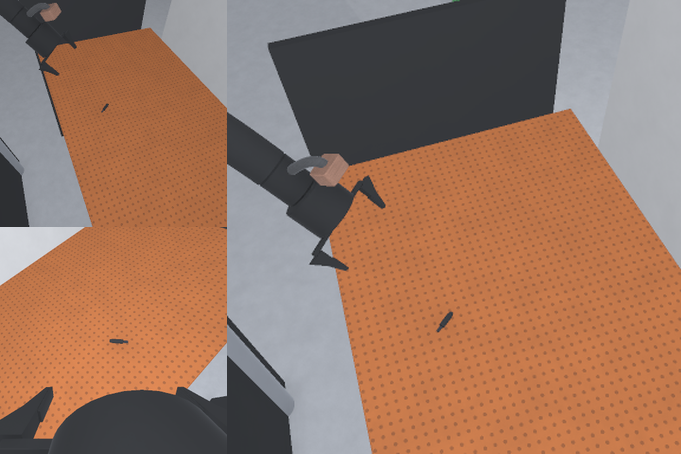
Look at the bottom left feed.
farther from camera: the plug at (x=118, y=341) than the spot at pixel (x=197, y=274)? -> nope
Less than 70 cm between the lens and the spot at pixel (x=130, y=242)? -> yep
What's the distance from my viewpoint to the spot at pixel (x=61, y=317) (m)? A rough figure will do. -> 0.35 m
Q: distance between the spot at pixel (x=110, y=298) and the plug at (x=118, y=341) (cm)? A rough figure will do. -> 13 cm
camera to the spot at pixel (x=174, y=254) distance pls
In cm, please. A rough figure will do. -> 45 cm
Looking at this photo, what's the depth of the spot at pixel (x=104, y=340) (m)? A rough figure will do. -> 0.32 m
